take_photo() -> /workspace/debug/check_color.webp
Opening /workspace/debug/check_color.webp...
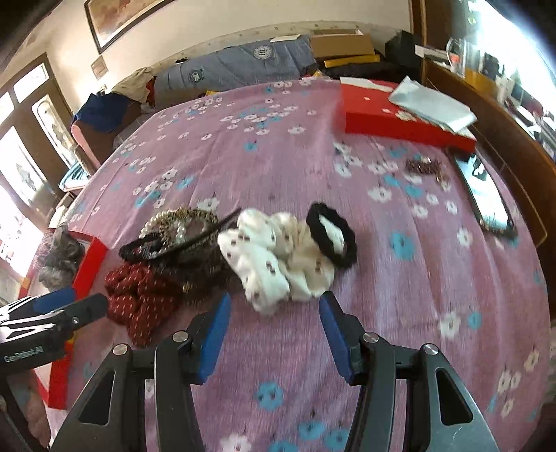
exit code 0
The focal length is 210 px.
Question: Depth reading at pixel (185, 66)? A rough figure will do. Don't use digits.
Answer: One thousand two hundred one millimetres.

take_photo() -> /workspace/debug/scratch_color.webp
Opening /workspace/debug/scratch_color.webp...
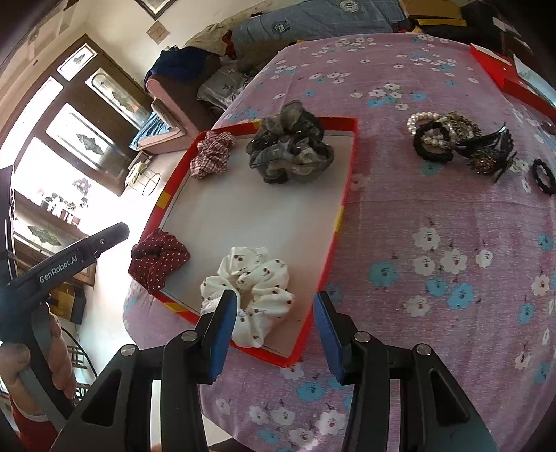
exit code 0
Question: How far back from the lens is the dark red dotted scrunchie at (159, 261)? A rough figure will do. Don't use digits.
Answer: Two hundred twenty-four millimetres.

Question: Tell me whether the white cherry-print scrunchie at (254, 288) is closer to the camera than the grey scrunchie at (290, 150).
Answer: Yes.

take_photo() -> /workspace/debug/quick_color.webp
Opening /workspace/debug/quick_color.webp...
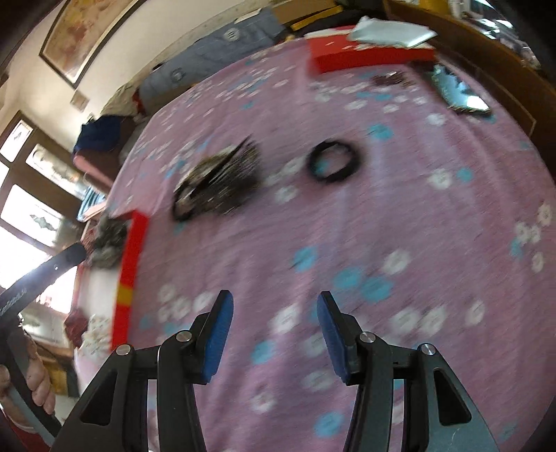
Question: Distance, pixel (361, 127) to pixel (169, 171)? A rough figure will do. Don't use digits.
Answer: Three hundred nineteen millimetres.

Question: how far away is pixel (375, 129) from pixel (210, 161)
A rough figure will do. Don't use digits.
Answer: Two hundred eleven millimetres.

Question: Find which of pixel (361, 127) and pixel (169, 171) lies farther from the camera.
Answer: Pixel (169, 171).

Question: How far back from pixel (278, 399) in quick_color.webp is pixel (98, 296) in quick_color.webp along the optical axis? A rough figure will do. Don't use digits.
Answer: One hundred fifty-four millimetres.

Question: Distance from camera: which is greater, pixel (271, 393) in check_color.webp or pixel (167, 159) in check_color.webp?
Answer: Pixel (167, 159) in check_color.webp.

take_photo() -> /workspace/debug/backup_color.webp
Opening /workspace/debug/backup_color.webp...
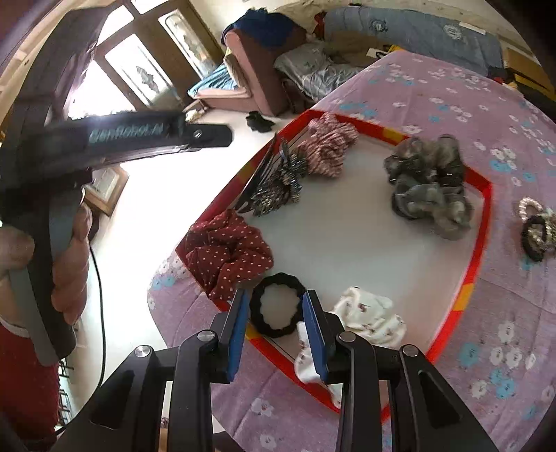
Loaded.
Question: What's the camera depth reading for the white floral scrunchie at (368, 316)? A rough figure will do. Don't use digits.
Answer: One hundred thirty-six millimetres.

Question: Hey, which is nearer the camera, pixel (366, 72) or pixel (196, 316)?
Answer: Pixel (196, 316).

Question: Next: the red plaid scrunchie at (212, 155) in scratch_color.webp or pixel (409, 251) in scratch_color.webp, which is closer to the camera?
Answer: Pixel (409, 251) in scratch_color.webp.

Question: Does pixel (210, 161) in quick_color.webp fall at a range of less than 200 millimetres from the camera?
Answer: No.

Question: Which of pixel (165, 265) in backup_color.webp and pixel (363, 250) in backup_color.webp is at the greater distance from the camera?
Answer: Pixel (165, 265) in backup_color.webp.

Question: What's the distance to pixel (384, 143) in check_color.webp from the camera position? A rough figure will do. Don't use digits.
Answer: Two hundred fifty-four millimetres.

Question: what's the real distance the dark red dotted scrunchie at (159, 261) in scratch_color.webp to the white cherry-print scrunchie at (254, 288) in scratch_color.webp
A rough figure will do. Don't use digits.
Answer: One hundred thirty-one millimetres.

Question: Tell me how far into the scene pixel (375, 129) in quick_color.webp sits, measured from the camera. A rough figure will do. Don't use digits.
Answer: One hundred ninety-seven millimetres.

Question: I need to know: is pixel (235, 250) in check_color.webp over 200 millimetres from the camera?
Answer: No.

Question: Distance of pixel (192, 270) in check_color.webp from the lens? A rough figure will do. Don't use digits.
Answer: One hundred fifty-four millimetres.

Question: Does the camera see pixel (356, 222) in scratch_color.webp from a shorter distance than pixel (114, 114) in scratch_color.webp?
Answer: Yes.

